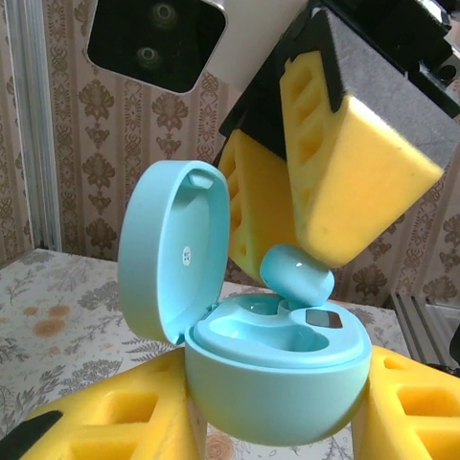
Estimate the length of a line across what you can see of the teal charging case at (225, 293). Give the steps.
Real size ~ 5.7 cm
Endpoints: (136, 186), (338, 429)
Apparent size = sqrt((338 - 136)**2 + (429 - 186)**2) = 316 px
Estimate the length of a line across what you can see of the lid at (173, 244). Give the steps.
Real size ~ 3.5 cm
Endpoints: (164, 340), (182, 161)
Apparent size = sqrt((182 - 164)**2 + (340 - 161)**2) = 180 px
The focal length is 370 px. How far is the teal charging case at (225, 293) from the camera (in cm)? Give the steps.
Distance from the camera = focal length * real size / apparent size = 370 * 5.7 / 316 = 6.7 cm
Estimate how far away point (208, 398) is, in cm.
6.5
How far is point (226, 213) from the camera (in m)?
0.111
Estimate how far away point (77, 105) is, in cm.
69.3
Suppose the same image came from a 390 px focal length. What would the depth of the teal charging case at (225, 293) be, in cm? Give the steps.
Distance from the camera = focal length * real size / apparent size = 390 * 5.7 / 316 = 7.0 cm
